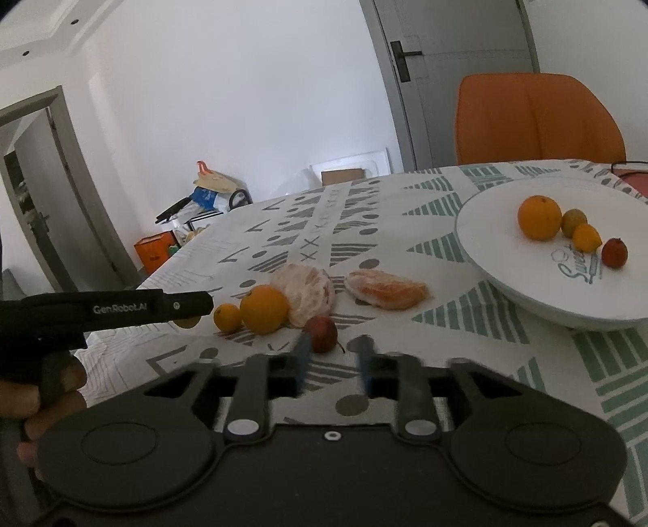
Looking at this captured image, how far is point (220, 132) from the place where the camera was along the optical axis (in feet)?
5.74

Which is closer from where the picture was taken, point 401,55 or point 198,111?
point 401,55

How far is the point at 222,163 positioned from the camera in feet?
6.15

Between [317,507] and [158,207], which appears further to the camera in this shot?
[158,207]

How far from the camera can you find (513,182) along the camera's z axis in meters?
0.26

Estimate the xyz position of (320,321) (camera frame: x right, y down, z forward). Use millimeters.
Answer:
(-8, 35, 199)

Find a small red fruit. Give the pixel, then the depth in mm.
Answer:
(322, 333), 194 mm

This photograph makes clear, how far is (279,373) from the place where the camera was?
0.09 meters

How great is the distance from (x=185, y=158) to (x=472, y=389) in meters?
2.29

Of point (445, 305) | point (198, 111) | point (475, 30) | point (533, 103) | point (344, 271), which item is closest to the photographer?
point (445, 305)

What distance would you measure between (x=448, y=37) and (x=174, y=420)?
1775 mm

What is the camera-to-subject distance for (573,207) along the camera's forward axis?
0.731ft

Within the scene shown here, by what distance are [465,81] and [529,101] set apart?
0.18 meters

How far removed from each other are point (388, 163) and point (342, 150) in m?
0.28

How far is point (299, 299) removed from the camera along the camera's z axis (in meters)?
0.24

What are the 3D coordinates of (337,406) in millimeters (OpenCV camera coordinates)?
(3, 80, 162)

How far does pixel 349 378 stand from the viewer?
17.8 cm

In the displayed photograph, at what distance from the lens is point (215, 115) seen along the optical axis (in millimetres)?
1689

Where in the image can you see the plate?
(506, 276)
